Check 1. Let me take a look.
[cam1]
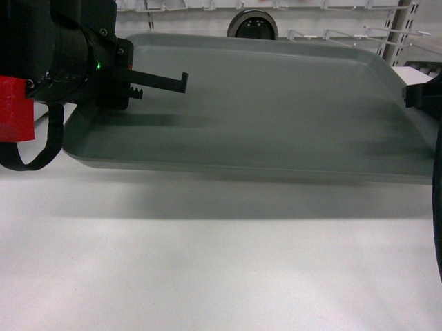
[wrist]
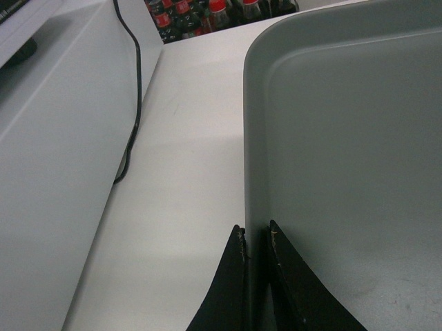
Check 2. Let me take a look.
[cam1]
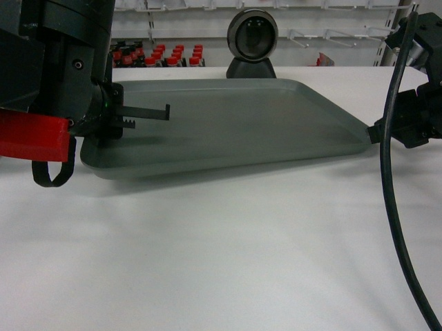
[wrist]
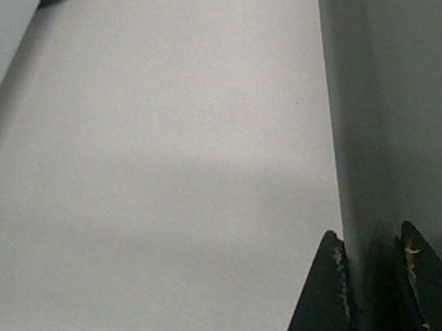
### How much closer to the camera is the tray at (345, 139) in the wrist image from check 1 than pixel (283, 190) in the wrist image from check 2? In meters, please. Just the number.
0.044

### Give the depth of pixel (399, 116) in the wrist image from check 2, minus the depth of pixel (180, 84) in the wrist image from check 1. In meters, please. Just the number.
-0.251

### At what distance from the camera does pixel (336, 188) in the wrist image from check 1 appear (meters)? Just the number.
0.109

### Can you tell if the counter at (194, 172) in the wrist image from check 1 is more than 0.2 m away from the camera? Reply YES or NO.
YES

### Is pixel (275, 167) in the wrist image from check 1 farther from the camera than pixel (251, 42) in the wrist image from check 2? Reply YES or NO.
NO

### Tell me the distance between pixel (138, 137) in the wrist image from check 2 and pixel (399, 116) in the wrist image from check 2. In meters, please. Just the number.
0.086

